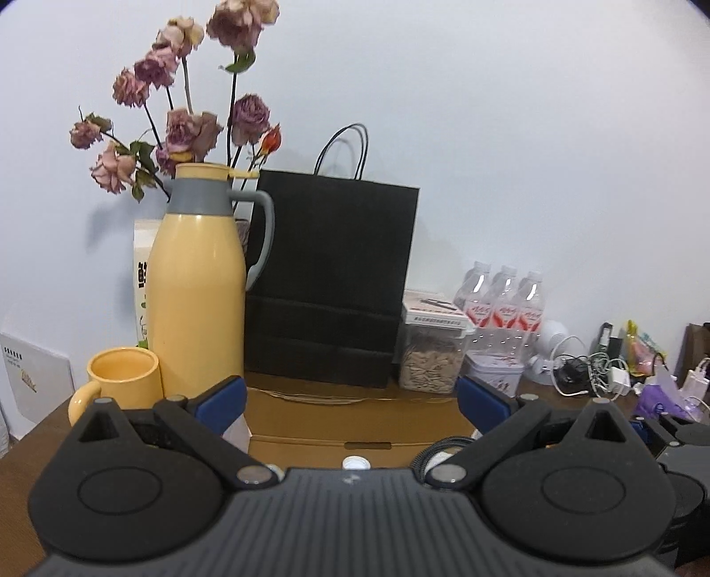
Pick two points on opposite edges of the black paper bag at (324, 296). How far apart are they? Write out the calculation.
Actual size: about 32.7 cm
Endpoints: (315, 380), (339, 178)
Size in the image = sqrt((339 - 315)^2 + (380 - 178)^2) = 203 px
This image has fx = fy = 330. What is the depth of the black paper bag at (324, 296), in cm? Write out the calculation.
Distance from the camera = focal length * actual size / size in the image = 330 * 32.7 / 203 = 53.2 cm
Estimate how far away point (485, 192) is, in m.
0.597
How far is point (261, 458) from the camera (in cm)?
32.7
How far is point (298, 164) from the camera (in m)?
0.576
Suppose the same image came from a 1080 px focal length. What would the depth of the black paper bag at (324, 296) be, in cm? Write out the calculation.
Distance from the camera = focal length * actual size / size in the image = 1080 * 32.7 / 203 = 174.0 cm
